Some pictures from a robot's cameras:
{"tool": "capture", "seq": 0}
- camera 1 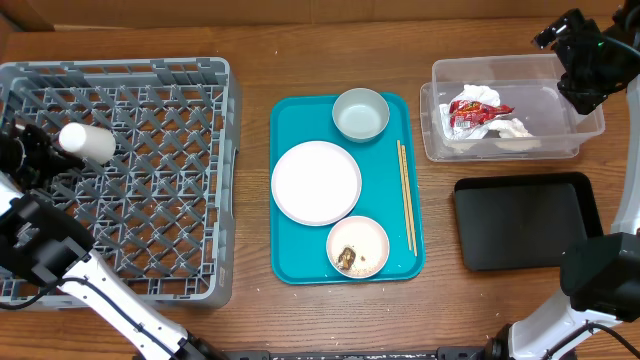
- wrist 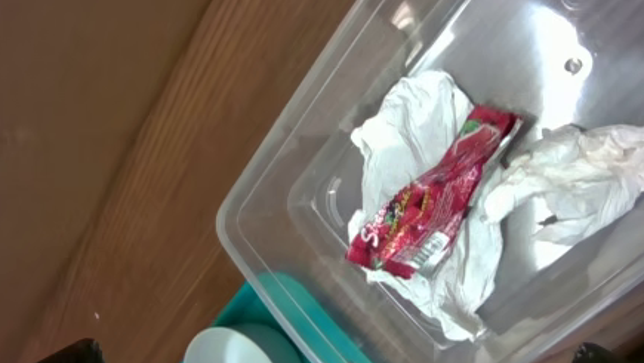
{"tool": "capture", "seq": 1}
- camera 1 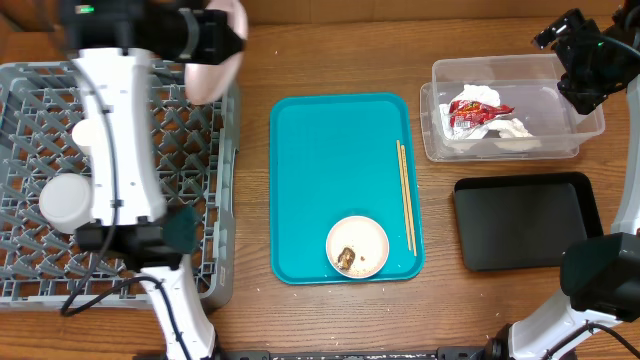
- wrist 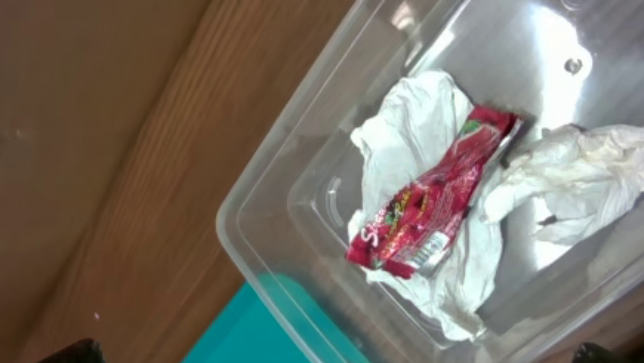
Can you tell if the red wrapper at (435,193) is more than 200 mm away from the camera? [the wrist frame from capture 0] Yes.
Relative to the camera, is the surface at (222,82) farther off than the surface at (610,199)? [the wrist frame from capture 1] Yes.
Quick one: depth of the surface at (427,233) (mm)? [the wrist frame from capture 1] Its depth is about 309 mm.
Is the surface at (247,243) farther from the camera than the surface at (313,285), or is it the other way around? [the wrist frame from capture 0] I think the surface at (313,285).
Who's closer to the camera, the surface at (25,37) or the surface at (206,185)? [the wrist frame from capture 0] The surface at (25,37) is closest.
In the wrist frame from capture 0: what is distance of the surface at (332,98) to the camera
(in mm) 306 mm or so.
